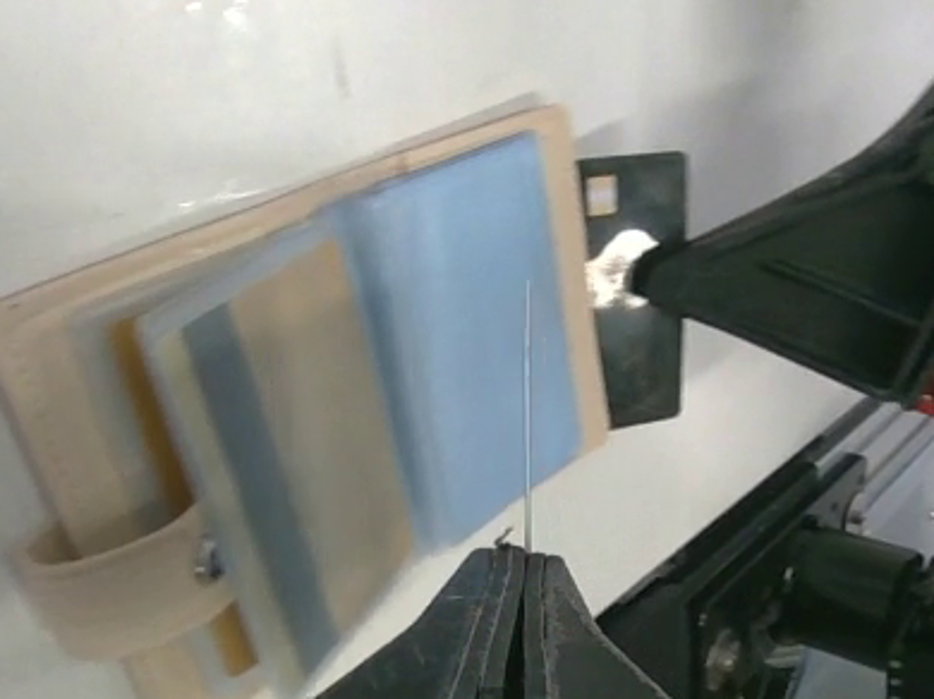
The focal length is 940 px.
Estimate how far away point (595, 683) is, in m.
0.089
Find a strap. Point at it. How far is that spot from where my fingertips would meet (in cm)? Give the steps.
Where the fingertips would meet: at (527, 563), depth ≈ 15.0 cm
Strap: at (111, 606), depth ≈ 16.9 cm
Forward = object depth - fingertip depth = 16.9 - 15.0 = 1.9 cm
Right of the fingertips ≈ -7.6 cm
Down from the fingertips ≈ 1.0 cm
Distance = √(forward² + right² + down²) = √(1.9² + (-7.6)² + 1.0²) = 7.9 cm
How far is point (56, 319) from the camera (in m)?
0.165
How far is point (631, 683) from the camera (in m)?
0.090
